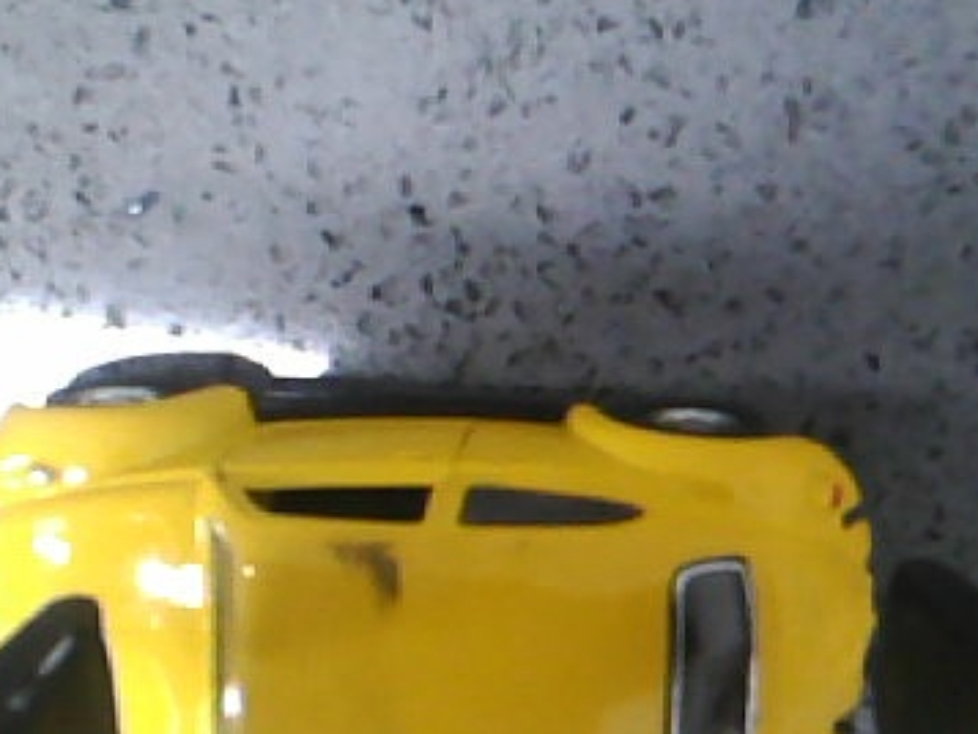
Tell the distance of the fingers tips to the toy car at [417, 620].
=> It's 20 mm.
